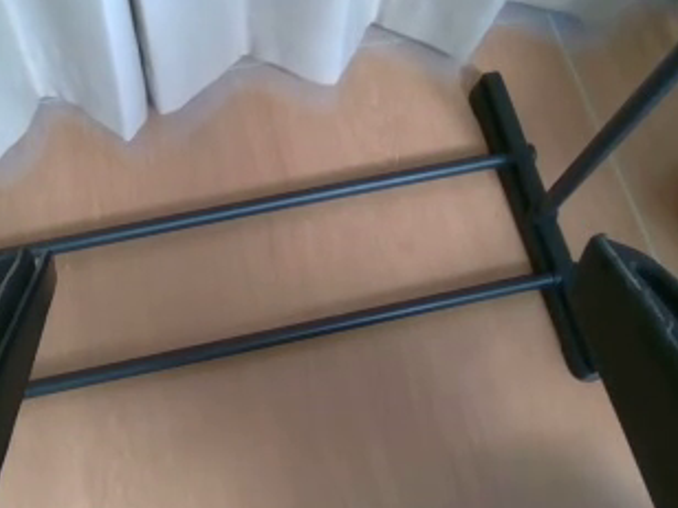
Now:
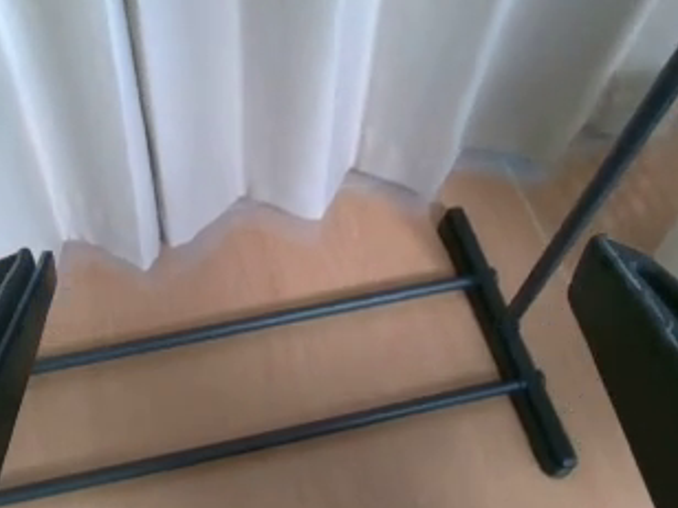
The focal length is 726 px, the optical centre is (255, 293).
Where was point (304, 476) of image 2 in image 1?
[312, 376]
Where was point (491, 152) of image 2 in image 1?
[536, 5]
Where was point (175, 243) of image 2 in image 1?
[164, 110]
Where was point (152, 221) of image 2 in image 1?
[137, 85]
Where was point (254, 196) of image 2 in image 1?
[259, 56]
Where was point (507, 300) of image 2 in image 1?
[546, 184]
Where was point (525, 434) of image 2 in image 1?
[555, 333]
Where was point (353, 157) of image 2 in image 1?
[375, 10]
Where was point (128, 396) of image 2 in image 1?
[118, 287]
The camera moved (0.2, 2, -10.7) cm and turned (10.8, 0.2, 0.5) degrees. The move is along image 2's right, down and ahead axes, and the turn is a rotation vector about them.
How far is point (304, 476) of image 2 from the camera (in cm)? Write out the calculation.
Same point in image 1: (312, 376)
Lens distortion: small
With the camera's turn undone = (312, 376) rotated by (-10.8, -0.2, -0.5) degrees = (313, 519)
Disparity in y = 519 - 476 = 43 px
Pixels from centre = 519 - 293 = 226 px
Depth = (focal length * move down - pixels from centre * move ahead) / disparity = (726 * 2 - 226 * (-10.7)) / 43 = (1452 - (-2418.2)) / 43 = 3870.2 / 43 = 90.0 cm
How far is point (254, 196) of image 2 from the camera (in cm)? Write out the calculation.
Same point in image 1: (259, 56)
Lens distortion: small
With the camera's turn undone = (259, 56) rotated by (-10.8, -0.2, -0.5) degrees = (255, 200)
Disparity in y = 200 - 196 = 4 px, too small to triangulate
Depth by eye ~ 105.4 cm
